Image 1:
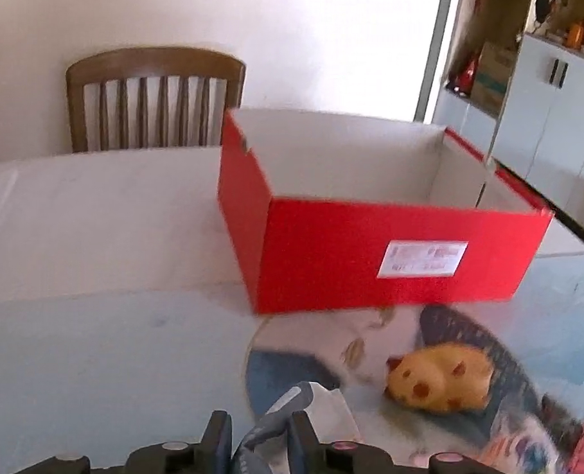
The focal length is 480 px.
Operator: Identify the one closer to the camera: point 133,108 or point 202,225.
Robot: Point 202,225.
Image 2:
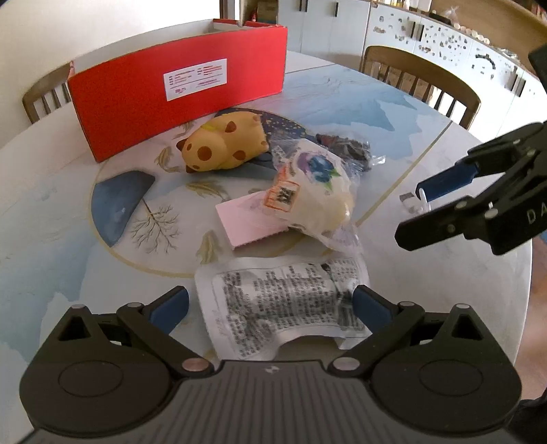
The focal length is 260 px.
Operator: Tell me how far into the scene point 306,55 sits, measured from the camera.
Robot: 54.9 cm.
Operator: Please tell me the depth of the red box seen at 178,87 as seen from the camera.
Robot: 25.3 cm.
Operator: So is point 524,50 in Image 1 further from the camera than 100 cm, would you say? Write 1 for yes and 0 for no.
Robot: 1
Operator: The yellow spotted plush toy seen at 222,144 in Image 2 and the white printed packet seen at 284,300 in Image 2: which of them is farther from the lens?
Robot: The yellow spotted plush toy.
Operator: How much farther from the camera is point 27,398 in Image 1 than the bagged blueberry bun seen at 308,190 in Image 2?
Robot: 13.3 cm.
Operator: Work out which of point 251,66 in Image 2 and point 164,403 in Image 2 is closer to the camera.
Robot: Point 164,403 in Image 2.
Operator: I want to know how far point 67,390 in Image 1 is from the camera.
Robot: 30.3 cm.
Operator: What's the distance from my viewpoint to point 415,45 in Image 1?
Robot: 140.1 cm.
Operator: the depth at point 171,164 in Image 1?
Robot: 62.4 cm.
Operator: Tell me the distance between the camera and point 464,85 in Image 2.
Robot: 58.1 cm.
